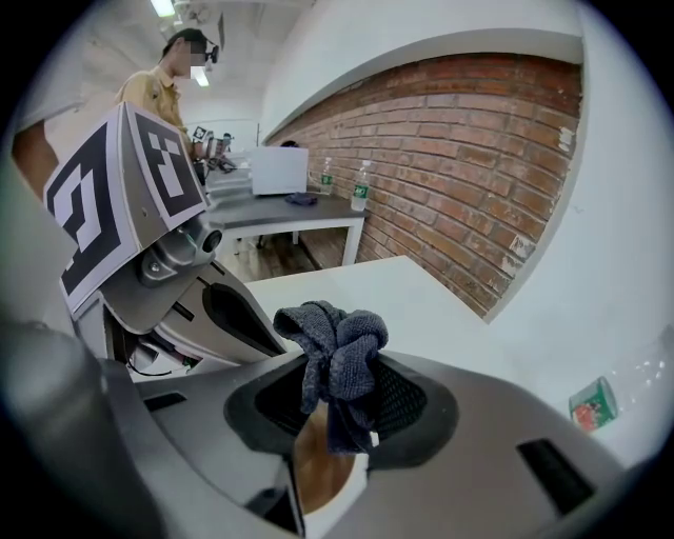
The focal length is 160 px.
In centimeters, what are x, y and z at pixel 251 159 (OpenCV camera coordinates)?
(-43.9, -55.1, 64.1)

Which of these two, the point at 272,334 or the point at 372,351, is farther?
the point at 272,334

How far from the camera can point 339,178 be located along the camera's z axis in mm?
903

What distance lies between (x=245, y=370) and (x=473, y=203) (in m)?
0.571

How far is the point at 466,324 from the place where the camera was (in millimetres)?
234

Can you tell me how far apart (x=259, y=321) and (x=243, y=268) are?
159.2 centimetres

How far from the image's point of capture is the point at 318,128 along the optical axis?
1.007 meters

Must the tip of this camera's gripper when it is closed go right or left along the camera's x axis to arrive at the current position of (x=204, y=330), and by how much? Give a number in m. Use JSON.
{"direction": "left", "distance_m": 0.067}

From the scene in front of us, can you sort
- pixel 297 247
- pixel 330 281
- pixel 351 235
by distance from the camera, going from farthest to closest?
1. pixel 297 247
2. pixel 351 235
3. pixel 330 281

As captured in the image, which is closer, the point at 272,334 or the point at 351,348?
the point at 351,348

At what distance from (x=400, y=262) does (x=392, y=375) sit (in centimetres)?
33.2

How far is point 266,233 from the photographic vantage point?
574 millimetres

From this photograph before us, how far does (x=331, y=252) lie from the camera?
3.854 ft

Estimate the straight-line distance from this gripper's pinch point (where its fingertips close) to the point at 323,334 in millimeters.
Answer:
17

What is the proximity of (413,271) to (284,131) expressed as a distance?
101.79 inches

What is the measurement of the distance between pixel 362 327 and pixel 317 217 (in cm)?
60.2

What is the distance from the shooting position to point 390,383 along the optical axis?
7.3 centimetres

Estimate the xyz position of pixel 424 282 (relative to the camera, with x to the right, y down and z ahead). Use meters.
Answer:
(0.184, 0.027, 0.319)

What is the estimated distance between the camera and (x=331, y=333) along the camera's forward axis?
0.318 ft

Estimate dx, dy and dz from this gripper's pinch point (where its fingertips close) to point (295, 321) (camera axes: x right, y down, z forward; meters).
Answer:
(-0.021, -0.020, -0.010)

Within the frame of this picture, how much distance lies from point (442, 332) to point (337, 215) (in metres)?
0.589

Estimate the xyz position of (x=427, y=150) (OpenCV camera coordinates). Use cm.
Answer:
(29.8, -40.9, 42.7)

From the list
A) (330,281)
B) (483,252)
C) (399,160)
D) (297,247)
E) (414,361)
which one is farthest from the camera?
(297,247)

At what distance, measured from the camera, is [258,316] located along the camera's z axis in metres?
0.120

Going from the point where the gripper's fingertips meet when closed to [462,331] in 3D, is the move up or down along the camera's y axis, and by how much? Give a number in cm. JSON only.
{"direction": "down", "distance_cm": 5.1}

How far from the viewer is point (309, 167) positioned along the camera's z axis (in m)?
1.270
